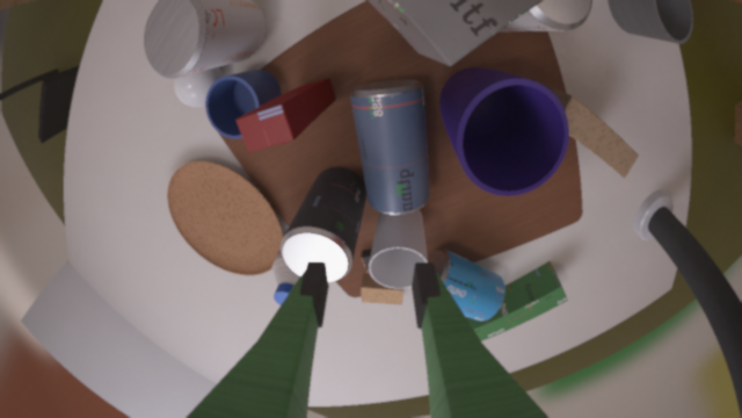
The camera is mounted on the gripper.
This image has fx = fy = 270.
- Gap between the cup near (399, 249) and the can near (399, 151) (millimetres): 21
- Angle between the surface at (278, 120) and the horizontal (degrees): 1
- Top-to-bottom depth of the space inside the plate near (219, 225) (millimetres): 13
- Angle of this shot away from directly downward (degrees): 34
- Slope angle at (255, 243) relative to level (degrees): 0
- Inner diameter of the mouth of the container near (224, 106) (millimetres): 57
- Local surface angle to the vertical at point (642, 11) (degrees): 1
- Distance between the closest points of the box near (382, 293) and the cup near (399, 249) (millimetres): 76
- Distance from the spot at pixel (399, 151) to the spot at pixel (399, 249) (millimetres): 154
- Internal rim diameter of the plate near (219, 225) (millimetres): 208
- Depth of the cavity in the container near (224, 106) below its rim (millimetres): 49
